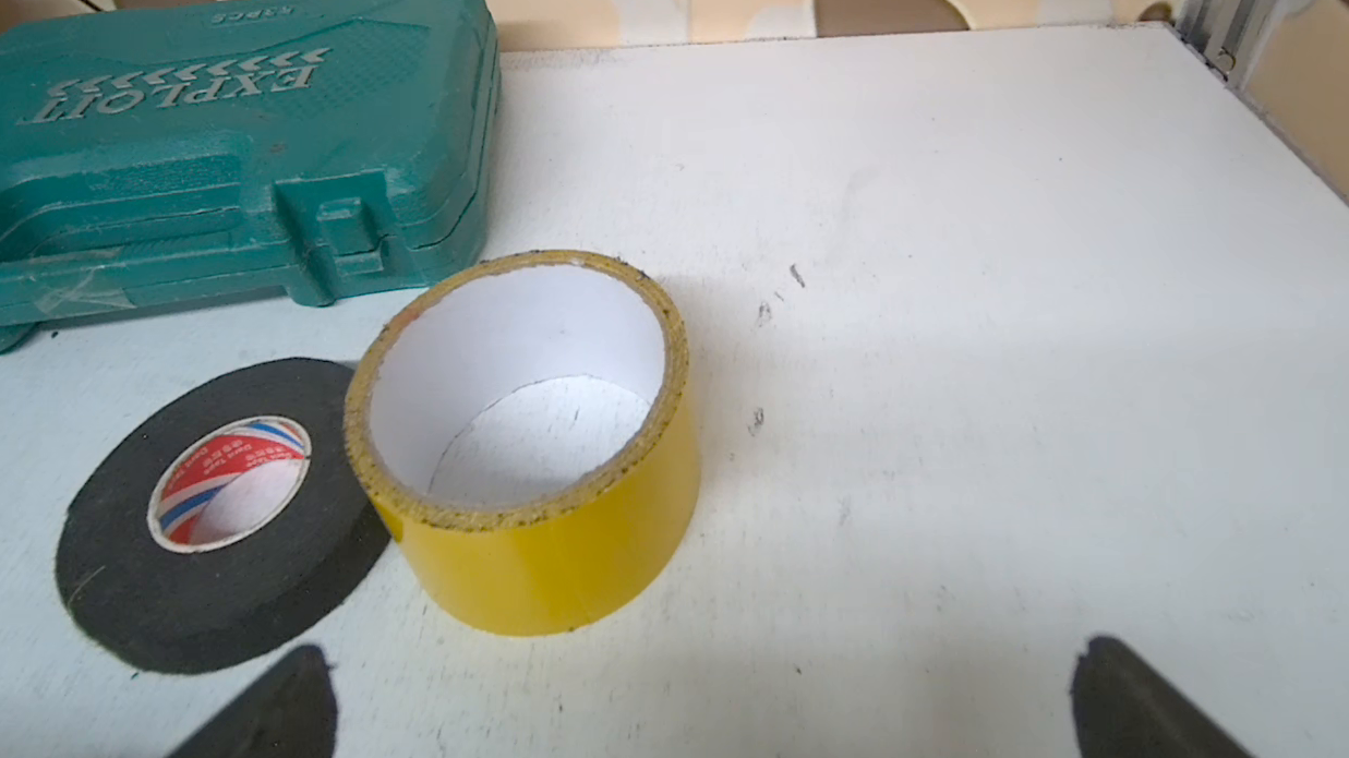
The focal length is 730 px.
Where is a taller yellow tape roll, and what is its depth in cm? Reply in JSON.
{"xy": [529, 568], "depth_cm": 17.7}
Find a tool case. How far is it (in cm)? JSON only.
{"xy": [224, 151], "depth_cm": 28.8}
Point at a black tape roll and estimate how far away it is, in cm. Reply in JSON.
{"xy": [187, 614], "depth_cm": 19.2}
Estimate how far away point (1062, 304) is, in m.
0.280
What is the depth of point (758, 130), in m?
0.382
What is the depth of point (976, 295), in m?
0.285
